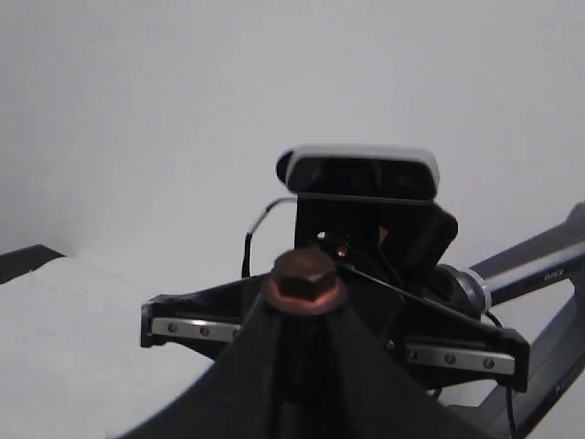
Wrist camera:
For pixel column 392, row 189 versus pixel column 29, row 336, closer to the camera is pixel column 392, row 189.
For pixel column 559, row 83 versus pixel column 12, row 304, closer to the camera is pixel column 559, row 83.
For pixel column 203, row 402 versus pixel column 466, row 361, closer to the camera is pixel column 203, row 402.
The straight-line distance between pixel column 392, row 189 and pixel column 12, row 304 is 0.64 metres.
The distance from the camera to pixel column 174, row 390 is 0.60 metres.
